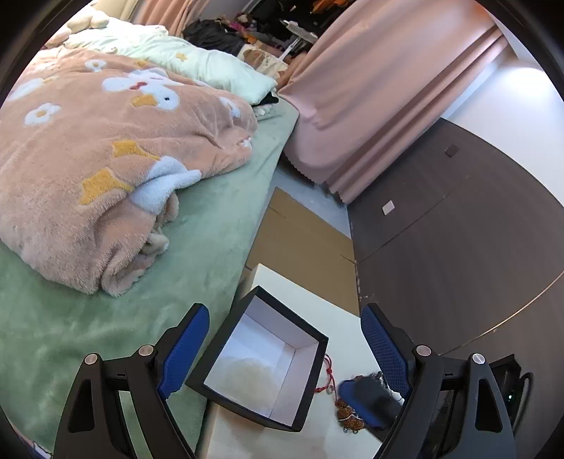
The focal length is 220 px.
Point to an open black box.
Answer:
(261, 364)

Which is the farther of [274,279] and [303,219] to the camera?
[303,219]

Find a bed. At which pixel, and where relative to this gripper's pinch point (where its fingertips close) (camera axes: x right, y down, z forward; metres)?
(197, 226), offset (-0.120, -0.061, 0.156)

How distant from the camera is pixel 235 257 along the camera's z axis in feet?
0.985

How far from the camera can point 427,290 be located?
0.806 metres

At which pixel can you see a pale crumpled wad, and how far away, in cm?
[246,378], 20.2 cm

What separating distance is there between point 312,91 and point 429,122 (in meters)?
0.882

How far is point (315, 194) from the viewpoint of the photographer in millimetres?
1624

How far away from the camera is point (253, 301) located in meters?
0.231

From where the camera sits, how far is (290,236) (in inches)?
45.57

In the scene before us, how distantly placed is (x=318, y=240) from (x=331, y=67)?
1.141 metres

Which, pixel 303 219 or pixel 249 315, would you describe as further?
pixel 303 219

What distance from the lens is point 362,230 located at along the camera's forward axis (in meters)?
1.492

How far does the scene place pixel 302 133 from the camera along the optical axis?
130.5 centimetres

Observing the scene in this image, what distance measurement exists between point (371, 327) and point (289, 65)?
5.409ft

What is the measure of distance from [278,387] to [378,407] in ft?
0.490

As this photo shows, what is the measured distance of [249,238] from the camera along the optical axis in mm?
346

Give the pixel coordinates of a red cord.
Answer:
[326,371]

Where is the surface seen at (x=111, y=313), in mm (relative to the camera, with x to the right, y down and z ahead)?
(-171, 67, 157)

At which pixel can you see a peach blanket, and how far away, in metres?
[105, 170], 0.149 metres

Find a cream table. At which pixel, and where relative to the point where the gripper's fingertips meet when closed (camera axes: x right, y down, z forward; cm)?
(310,311), offset (4.1, 6.6, 19.1)

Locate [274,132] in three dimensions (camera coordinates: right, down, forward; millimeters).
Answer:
(-34, -393, 687)
